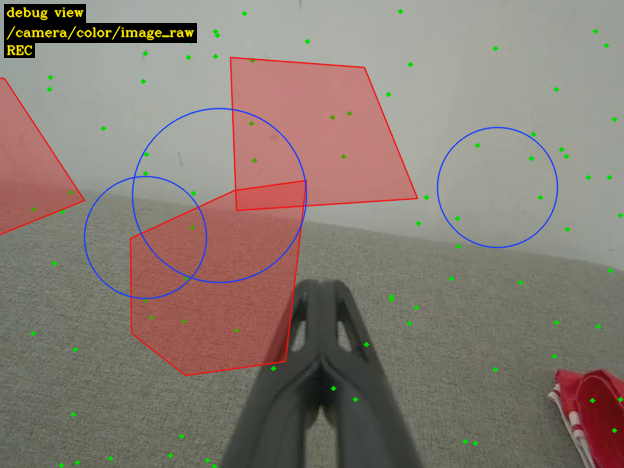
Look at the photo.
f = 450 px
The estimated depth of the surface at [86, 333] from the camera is 11.7in.
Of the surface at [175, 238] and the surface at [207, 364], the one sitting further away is the surface at [175, 238].
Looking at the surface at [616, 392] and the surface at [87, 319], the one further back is the surface at [87, 319].
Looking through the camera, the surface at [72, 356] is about 11.0in away.
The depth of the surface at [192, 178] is 23.9in.
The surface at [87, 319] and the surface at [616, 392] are 12.8in apart.
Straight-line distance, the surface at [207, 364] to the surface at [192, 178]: 14.7in.
